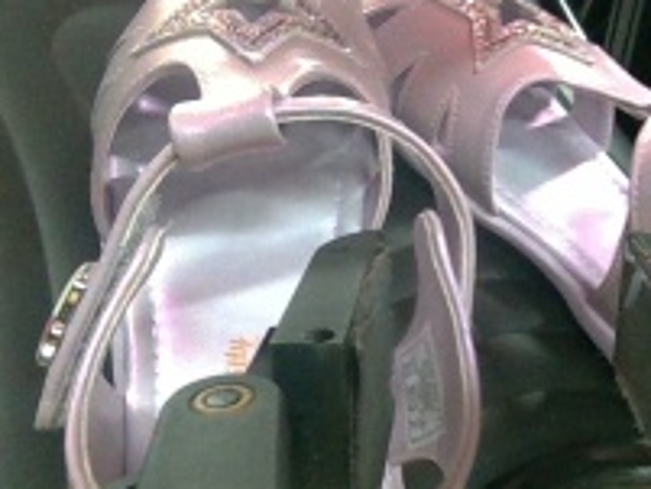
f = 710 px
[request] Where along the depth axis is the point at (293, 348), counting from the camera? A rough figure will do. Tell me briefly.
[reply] 80 mm, roughly.
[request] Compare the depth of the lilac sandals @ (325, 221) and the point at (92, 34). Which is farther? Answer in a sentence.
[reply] I'd go with the point at (92, 34).
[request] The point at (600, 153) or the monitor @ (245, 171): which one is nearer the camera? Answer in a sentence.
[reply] I don't see any monitor in this image.
